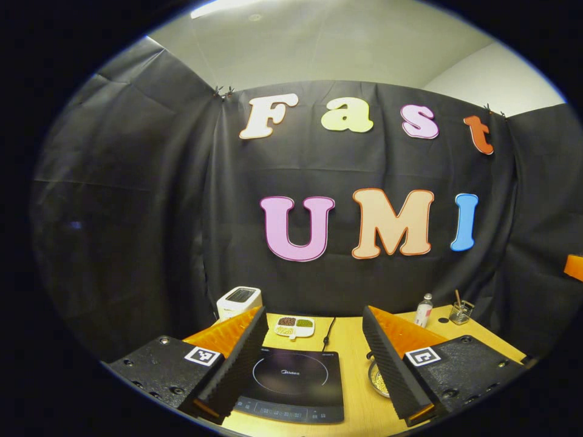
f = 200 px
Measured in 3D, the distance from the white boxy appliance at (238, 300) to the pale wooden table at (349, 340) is 42.2 cm.
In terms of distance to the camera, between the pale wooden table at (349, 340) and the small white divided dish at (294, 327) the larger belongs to the small white divided dish.
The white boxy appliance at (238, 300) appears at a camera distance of 59.6 cm.
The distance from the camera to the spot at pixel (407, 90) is 65.3 cm.
